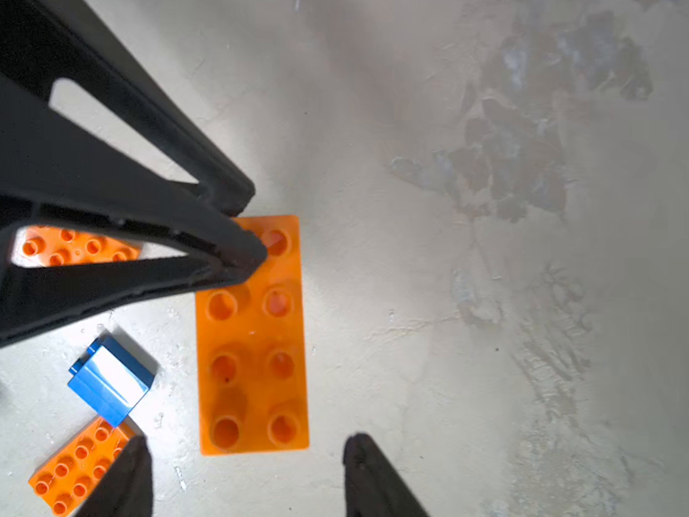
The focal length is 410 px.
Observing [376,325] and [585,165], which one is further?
[585,165]

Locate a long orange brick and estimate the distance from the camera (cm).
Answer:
[253, 337], 13.1 cm

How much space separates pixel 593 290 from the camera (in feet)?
1.06

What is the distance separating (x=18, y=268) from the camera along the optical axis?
3.48 inches

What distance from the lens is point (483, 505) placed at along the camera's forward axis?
325 millimetres

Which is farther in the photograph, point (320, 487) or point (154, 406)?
point (320, 487)

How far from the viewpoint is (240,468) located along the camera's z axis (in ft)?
0.89

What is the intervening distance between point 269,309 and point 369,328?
15.7 cm

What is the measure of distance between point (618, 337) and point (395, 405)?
0.518 feet

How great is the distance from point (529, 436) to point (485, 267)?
0.12 metres

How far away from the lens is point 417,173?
10.89 inches

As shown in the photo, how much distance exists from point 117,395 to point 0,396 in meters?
0.08

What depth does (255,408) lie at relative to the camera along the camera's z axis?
0.13 meters

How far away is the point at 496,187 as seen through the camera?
0.960 ft

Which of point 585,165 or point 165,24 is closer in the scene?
point 165,24

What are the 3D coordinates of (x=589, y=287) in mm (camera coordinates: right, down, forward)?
(155, 16, 321)

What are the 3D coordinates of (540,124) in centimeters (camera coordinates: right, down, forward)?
(11.9, -8.1, 29.4)

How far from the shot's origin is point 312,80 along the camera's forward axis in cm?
25.0
